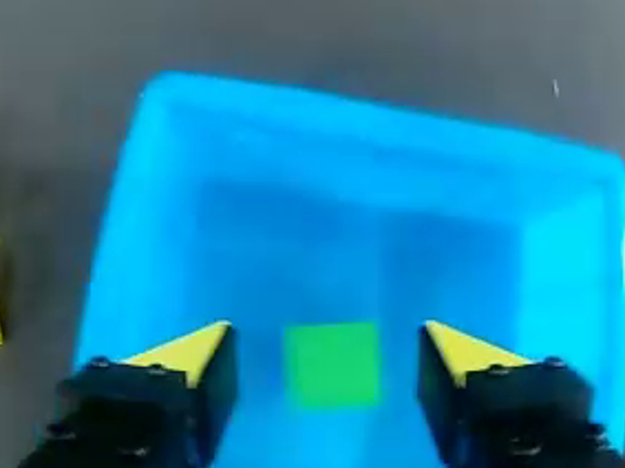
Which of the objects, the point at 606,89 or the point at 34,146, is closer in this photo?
the point at 34,146

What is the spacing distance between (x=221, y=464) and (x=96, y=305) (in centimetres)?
9.4

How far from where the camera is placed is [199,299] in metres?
0.188

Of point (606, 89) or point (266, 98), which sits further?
point (606, 89)

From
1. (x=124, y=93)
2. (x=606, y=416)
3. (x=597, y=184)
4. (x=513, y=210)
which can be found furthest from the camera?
(x=124, y=93)

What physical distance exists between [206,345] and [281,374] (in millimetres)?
80

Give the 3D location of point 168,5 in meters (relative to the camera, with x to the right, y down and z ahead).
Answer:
(-0.080, -0.120, 0.222)

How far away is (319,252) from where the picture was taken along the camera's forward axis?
0.195 metres

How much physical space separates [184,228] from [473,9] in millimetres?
195

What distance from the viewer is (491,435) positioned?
0.259ft

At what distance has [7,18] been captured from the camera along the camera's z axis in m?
0.216

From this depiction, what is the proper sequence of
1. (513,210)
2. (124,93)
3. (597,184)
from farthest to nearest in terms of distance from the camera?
(124,93) → (513,210) → (597,184)

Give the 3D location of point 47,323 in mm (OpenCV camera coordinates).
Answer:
(-121, 45, 187)

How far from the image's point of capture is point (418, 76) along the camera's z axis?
0.221 m

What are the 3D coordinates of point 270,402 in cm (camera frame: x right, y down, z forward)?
(-1.8, 6.9, 18.2)

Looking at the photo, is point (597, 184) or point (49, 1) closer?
point (597, 184)

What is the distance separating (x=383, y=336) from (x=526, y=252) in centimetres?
7.5

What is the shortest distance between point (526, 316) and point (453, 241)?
0.048 meters

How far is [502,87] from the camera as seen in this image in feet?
0.731

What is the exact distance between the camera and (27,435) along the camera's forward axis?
175mm

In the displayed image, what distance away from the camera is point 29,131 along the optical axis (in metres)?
0.204

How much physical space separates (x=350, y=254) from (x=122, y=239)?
0.319 feet

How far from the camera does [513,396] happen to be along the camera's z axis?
86 millimetres
